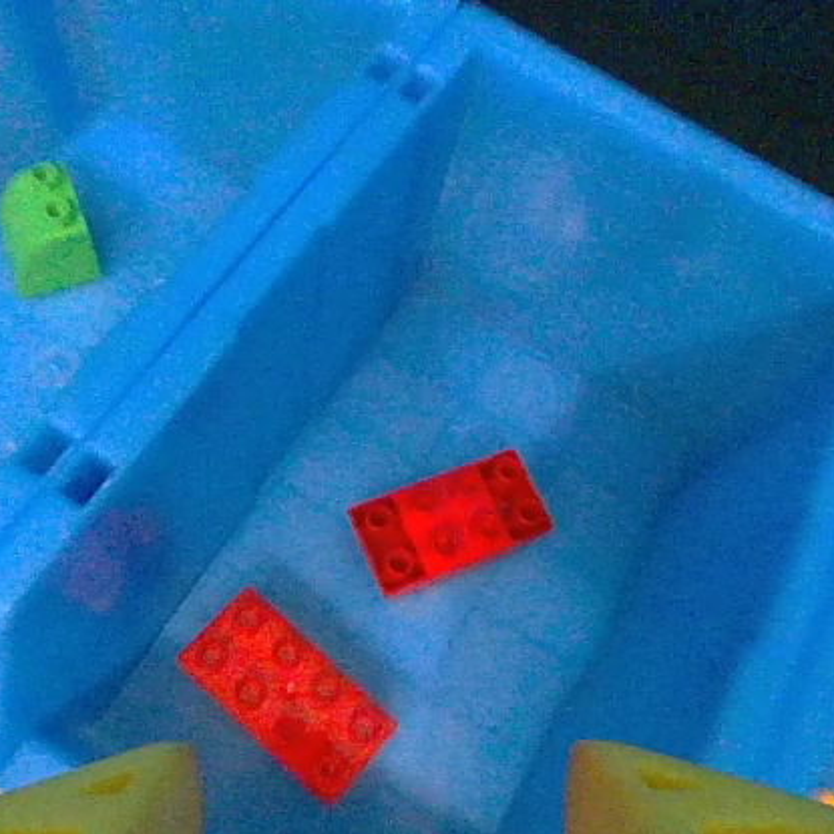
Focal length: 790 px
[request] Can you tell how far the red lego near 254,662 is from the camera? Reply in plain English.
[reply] Measured from the camera, the red lego near 254,662 is 24.0cm away.
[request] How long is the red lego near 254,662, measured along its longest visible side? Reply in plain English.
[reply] A ruler laid along the red lego near 254,662 would read about 6.3cm.
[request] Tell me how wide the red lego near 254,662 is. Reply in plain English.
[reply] A gripper closing on the red lego near 254,662 needs an opening of about 3.1cm.
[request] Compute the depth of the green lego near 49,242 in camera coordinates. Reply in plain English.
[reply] The depth at the green lego near 49,242 is 27.2cm.
